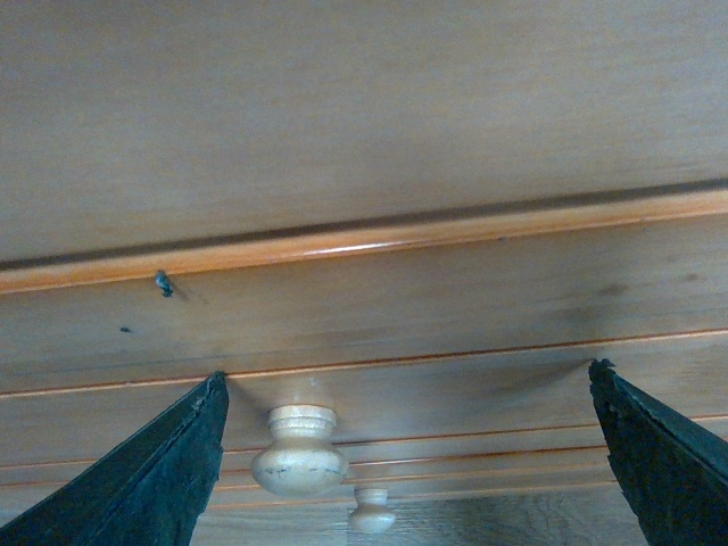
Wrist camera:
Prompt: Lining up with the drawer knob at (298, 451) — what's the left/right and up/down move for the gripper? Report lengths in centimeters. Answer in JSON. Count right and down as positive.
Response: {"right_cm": -2.3, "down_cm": 1.8}

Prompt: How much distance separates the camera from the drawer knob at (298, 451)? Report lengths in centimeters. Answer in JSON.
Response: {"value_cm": 10.5}

